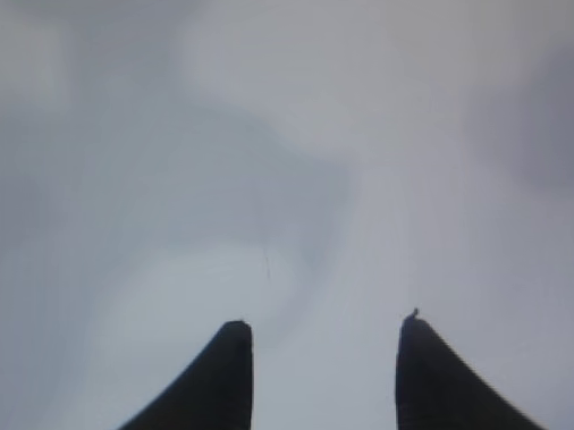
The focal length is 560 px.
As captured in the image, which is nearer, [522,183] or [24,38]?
[522,183]

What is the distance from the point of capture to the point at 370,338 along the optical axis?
266 millimetres

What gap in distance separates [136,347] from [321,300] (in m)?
0.095

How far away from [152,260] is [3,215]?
0.079 metres

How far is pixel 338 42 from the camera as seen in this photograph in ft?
0.870

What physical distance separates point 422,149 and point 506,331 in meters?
0.094

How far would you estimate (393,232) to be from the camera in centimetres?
26.4

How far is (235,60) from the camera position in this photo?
0.272m

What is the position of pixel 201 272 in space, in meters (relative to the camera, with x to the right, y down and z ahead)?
(-0.042, 0.028, 0.276)

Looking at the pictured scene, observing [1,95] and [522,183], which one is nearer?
[522,183]

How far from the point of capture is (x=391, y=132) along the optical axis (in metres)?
0.263

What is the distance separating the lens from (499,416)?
0.080 metres

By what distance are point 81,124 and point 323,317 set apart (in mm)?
153

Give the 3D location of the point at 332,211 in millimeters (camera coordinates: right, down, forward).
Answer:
(22, -2, 267)

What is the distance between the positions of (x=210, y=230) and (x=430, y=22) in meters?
0.144

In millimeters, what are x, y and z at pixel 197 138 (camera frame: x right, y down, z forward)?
(-43, -37, 275)

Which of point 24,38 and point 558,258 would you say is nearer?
point 558,258

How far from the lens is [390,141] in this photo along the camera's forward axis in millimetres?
263

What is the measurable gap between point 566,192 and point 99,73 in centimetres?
23.1

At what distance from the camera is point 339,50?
265 millimetres

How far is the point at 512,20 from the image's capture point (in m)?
0.255
